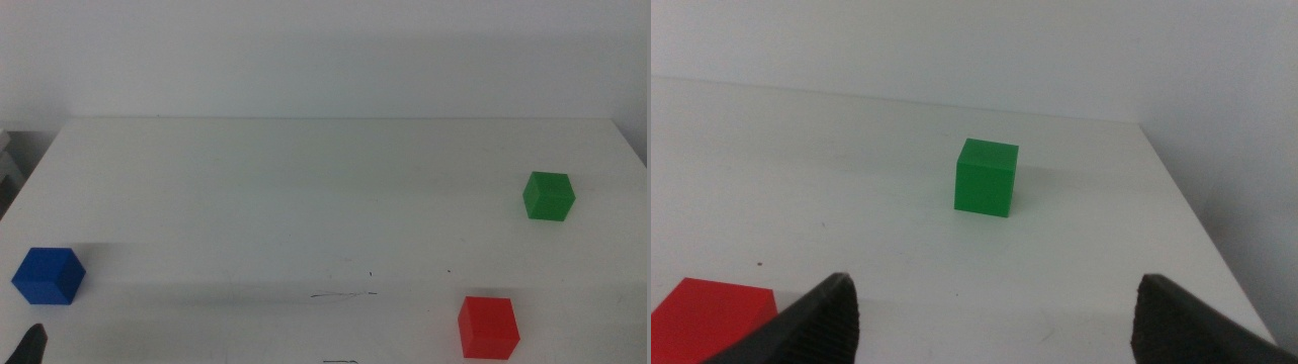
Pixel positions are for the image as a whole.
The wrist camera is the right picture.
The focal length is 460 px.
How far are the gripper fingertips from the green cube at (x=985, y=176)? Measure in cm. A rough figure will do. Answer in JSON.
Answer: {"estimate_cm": 28}
